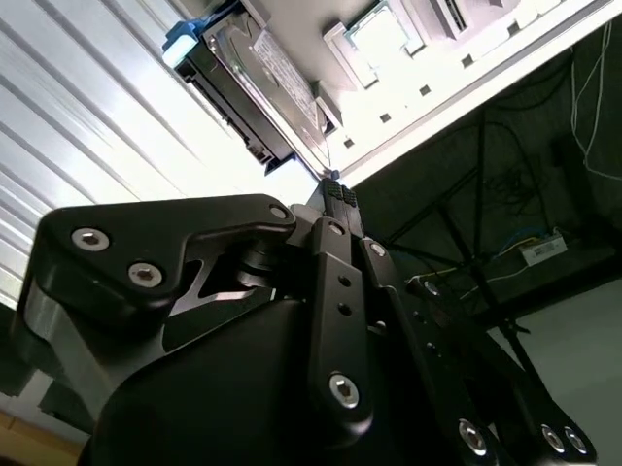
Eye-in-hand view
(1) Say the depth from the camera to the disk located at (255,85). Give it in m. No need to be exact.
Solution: 0.18
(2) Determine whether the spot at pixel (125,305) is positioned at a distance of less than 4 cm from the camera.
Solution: No.
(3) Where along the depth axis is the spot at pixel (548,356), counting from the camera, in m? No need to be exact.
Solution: 1.54
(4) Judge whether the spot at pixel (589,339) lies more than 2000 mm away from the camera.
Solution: No.
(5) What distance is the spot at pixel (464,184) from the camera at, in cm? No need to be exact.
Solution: 130
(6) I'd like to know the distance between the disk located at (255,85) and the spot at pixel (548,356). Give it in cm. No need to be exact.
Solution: 177
